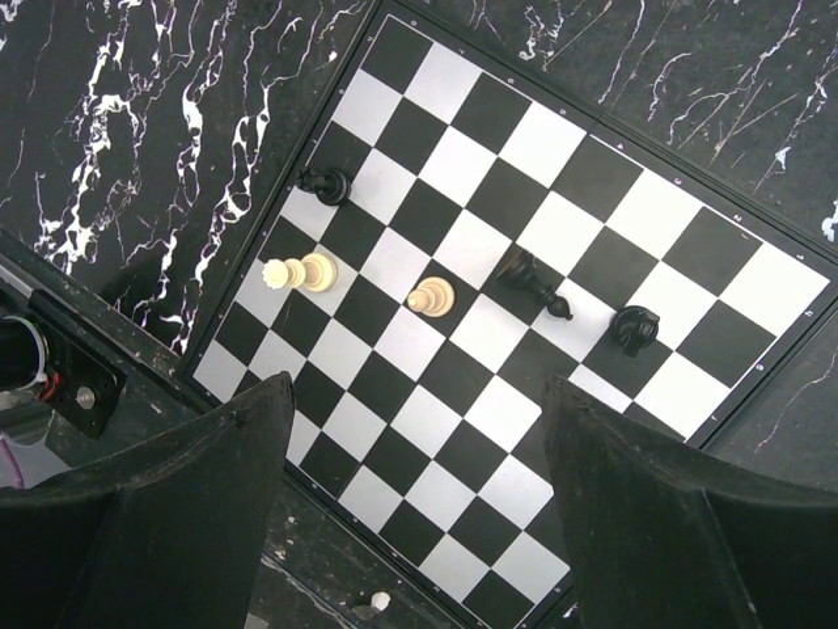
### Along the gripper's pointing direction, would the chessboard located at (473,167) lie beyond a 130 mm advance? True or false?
true

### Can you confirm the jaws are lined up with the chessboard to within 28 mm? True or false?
false

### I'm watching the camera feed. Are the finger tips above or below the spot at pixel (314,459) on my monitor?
above

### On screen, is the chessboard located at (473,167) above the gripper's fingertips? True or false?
true

